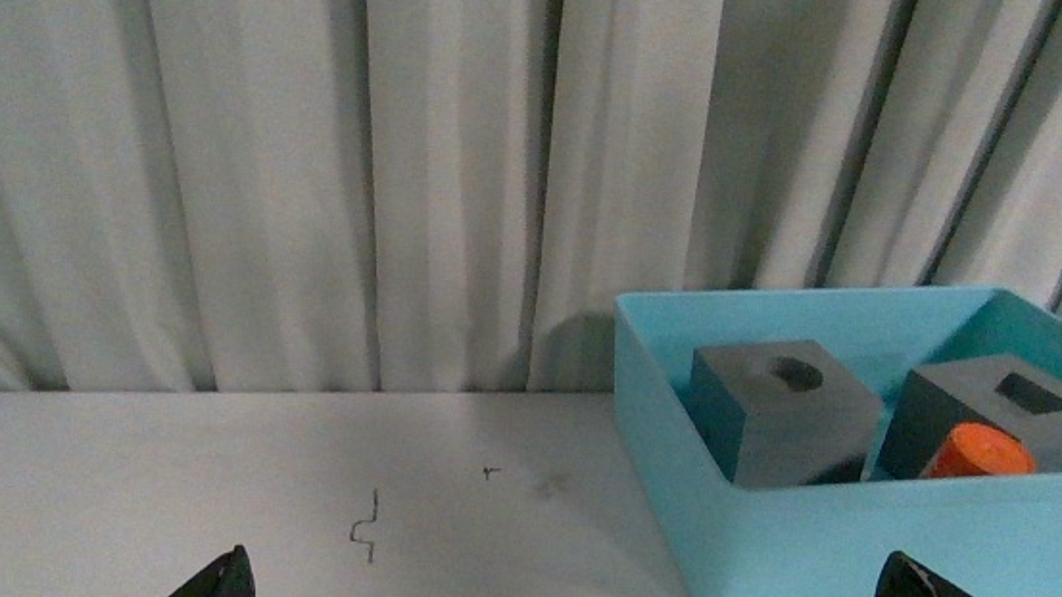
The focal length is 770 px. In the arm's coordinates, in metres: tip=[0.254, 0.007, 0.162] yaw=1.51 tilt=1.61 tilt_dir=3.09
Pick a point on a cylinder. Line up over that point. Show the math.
Cylinder: pixel (978, 452)
Where the gripper would land: below the picture
Offset right in the picture ≈ 0.284 m
Offset up in the picture ≈ 0.295 m
Picture right, in the arm's axes = (cos(yaw), sin(yaw)) = (cos(1.51), sin(1.51)) = (0.061, 0.998)
Picture up, in the arm's axes = (-sin(yaw), cos(yaw)) = (-0.998, 0.061)
Move = offset right × picture right + offset up × picture up = 0.284 × (0.061, 0.998) + 0.295 × (-0.998, 0.061) = (-0.277, 0.301) m
Goal = tip + move = (0.254, 0.007) + (-0.277, 0.301) = (-0.023, 0.308) m
Length of the move = √((-0.277)² + 0.301²) = 0.409 m
Lined up before the move (within 0.02 m)? 0.409 ≥ 0.02, so no
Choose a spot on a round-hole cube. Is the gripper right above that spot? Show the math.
Round-hole cube: pixel (788, 409)
Where the gripper would land: below the picture
Offset right in the picture ≈ 0.185 m
Offset up in the picture ≈ 0.331 m
Picture right, in the arm's axes = (cos(yaw), sin(yaw)) = (cos(1.51), sin(1.51)) = (0.061, 0.998)
Picture up, in the arm's axes = (-sin(yaw), cos(yaw)) = (-0.998, 0.061)
Move = offset right × picture right + offset up × picture up = 0.185 × (0.061, 0.998) + 0.331 × (-0.998, 0.061) = (-0.319, 0.205) m
Goal = tip + move = (0.254, 0.007) + (-0.319, 0.205) = (-0.065, 0.212) m
Length of the move = √((-0.319)² + 0.205²) = 0.379 m
Lined up (within 0.02 m)? 0.379 ≥ 0.02, so no
